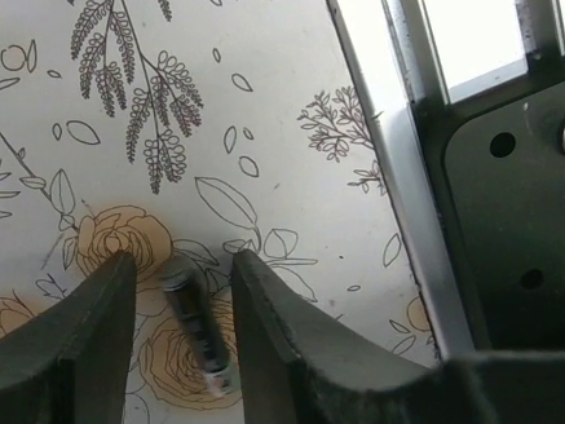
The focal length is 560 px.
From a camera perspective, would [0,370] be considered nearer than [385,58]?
Yes

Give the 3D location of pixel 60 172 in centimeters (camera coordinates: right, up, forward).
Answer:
(-5.6, 1.0, 13.4)

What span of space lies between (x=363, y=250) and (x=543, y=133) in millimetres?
52

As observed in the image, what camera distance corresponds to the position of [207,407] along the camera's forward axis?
0.171 meters

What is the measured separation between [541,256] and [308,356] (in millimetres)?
103

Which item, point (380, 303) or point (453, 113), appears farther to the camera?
point (380, 303)

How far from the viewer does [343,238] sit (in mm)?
157

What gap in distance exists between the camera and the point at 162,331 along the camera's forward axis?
157 mm

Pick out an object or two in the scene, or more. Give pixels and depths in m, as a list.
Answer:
- metal rail [391, 126]: 0.147 m

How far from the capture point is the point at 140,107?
13.2cm

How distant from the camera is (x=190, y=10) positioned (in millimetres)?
126

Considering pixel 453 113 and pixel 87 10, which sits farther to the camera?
pixel 453 113

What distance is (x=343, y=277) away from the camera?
162mm

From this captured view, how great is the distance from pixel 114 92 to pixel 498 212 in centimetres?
10.1

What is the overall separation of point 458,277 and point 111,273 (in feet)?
0.310

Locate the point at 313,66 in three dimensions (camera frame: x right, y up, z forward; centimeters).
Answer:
(0.7, 3.5, 13.7)

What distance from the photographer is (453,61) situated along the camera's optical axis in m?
0.143

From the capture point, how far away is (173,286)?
0.148 meters
